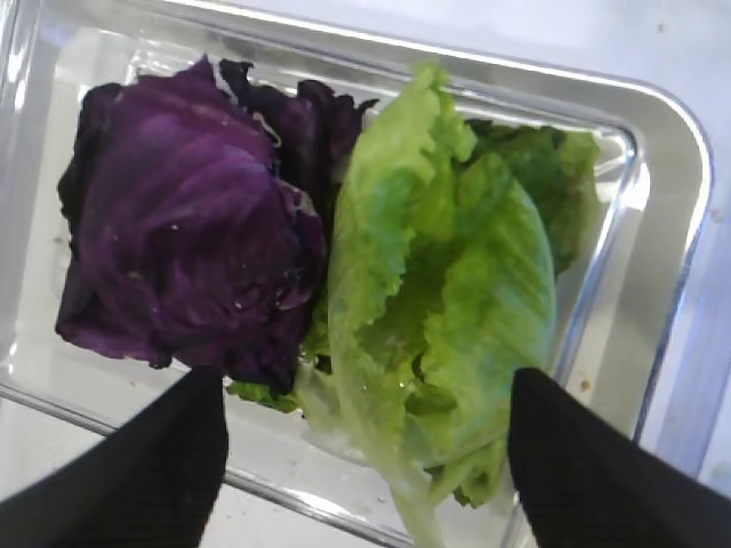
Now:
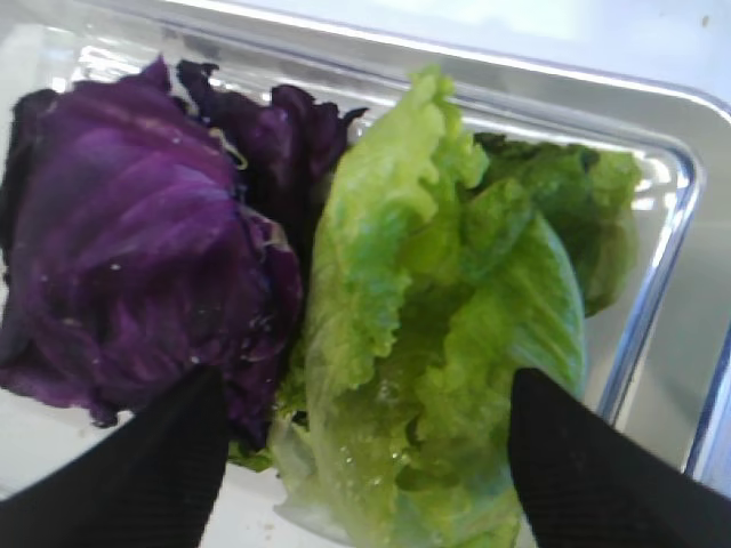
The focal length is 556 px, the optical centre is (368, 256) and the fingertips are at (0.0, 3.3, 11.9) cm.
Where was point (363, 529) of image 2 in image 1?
[377, 446]
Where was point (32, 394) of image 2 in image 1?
[92, 346]
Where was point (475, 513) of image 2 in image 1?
[470, 429]
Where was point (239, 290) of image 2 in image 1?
[275, 246]
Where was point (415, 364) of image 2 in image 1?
[419, 311]
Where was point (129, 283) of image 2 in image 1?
[184, 242]
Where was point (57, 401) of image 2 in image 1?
[113, 352]
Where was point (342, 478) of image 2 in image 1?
[359, 403]
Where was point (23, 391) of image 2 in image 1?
[84, 343]
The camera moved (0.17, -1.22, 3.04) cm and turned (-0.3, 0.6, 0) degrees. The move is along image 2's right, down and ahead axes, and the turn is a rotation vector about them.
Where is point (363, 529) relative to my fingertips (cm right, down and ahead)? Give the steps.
In image 1: (377, 446)
Lens distortion: small
Corrected for the turn = (377, 446) rotated by (0.3, -0.6, 0) degrees = (371, 443)
Parallax in y = 443 − 529 = -86 px
Pixels from centre = 443 − 256 = 187 px
Depth = (focal length × move down − pixels from centre × move ahead) ÷ parallax = (556 × (-1.22) − 187 × 3.04) ÷ (-86) = (-678.32 − 568.48) ÷ (-86) = -1246.8 ÷ (-86) = 14.5 cm
Right of the camera = (x − centre x) × depth ÷ focal length = (363 − 368) × 14.5 ÷ 556 = -0.1 cm
Down from the camera = (y − centre y) × depth ÷ focal length = (529 − 256) × 14.5 ÷ 556 = 7.1 cm
Offset = (right, down, depth) − fingertips = (-0.1, 7.1, 14.5) − (0.0, 3.3, 11.9) = (-0.1, 3.8, 2.6) cm
Is that point where the fingertips would close? no
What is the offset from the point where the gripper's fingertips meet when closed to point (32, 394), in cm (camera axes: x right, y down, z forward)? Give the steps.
In image 1: (92, 346)
Lens distortion: small
Corrected for the turn = (92, 346) rotated by (0.3, -0.6, 0) degrees = (85, 343)
Parallax in x = 85 − 32 = 53 px
Pixels from centre = 85 − 368 = -283 px
Depth = (focal length × move right − pixels from centre × move ahead) ÷ parallax = (556 × 0.17 − (-283) × 3.04) ÷ 53 = (94.52 − (-860.32)) ÷ 53 = 954.84 ÷ 53 = 18.0 cm
Right of the camera = (x − centre x) × depth ÷ focal length = (32 − 368) × 18.0 ÷ 556 = -10.9 cm
Down from the camera = (y − centre y) × depth ÷ focal length = (394 − 256) × 18.0 ÷ 556 = 4.5 cm
Offset = (right, down, depth) − fingertips = (-10.9, 4.5, 18.0) − (0.0, 3.3, 11.9) = (-10.9, 1.2, 6.1) cm
Is that point where the fingertips would close? no
